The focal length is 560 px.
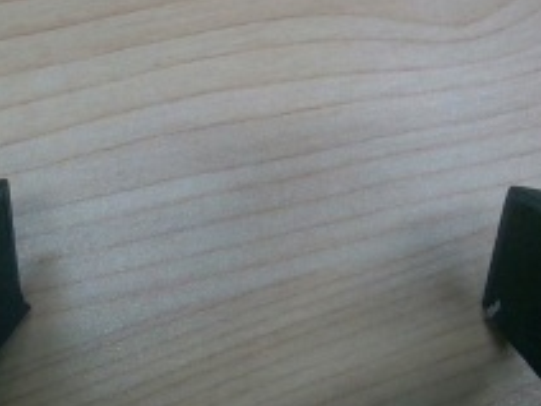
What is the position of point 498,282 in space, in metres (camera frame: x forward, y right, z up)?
(0.095, 0.037, -0.013)

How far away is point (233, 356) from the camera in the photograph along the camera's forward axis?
0.311 ft

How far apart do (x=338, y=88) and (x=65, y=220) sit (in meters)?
0.06

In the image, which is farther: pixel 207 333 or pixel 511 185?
pixel 511 185

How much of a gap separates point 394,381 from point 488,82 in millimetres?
69

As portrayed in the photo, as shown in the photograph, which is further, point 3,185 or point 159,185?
point 159,185

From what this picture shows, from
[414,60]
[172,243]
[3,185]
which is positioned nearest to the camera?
[3,185]

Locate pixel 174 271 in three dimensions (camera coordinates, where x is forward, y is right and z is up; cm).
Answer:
(10.0, -1.8, -1.3)

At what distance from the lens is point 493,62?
0.13 meters

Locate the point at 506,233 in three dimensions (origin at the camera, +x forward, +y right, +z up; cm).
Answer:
(8.9, 3.5, -0.5)

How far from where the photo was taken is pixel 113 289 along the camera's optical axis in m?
0.10

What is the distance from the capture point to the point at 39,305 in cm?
9.4

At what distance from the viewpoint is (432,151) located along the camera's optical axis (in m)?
0.12

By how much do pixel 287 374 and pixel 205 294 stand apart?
0.064 feet

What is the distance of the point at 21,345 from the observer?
0.298ft

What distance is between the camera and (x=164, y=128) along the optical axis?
11.3cm

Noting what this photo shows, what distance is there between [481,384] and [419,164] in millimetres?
42

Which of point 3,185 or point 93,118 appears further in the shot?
point 93,118

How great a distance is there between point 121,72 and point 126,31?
12mm

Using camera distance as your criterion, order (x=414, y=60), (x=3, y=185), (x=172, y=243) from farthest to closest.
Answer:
(x=414, y=60)
(x=172, y=243)
(x=3, y=185)

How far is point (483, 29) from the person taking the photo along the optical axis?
13.4cm

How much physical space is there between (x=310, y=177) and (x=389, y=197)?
0.02 meters

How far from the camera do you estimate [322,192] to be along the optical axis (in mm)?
110
